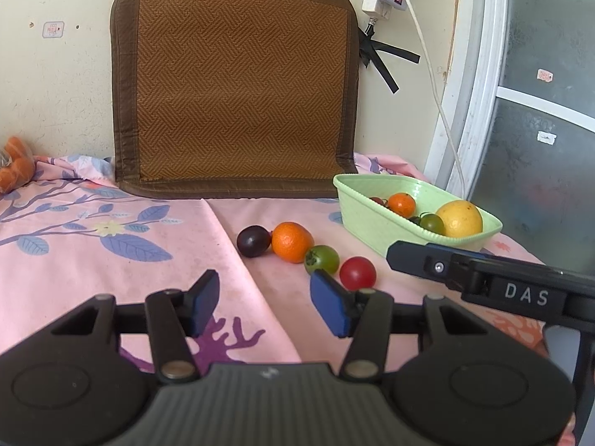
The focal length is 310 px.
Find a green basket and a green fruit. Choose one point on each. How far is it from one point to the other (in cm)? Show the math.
Green basket: pixel (378, 227), depth ≈ 29.0 cm
Green fruit: pixel (320, 257), depth ≈ 24.1 cm
Gap in the image plane ≈ 6.9 cm
Depth gap = 29.0 − 24.1 = 4.9 cm
Straight-line distance = √(gap in the image plane² + depth gap²) = √(6.9² + 4.9²) = 8.5 cm
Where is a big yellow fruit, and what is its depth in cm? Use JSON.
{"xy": [461, 217], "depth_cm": 28.0}
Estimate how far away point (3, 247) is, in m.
0.20
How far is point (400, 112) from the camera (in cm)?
57.3
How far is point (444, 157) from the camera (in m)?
0.61
